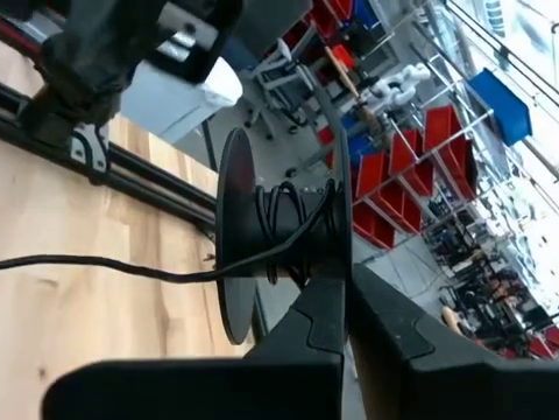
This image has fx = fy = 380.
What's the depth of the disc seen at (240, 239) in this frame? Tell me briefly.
Maybe 12 cm.
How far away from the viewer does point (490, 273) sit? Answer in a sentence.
The camera is 403 cm from point (490, 273).
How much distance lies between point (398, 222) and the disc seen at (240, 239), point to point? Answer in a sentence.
It comes to 356 cm.
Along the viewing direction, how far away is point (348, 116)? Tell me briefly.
About 369 cm.
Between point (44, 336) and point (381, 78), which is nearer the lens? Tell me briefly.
Point (44, 336), it seems.
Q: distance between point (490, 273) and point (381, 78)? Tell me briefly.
Best guess: 248 cm.
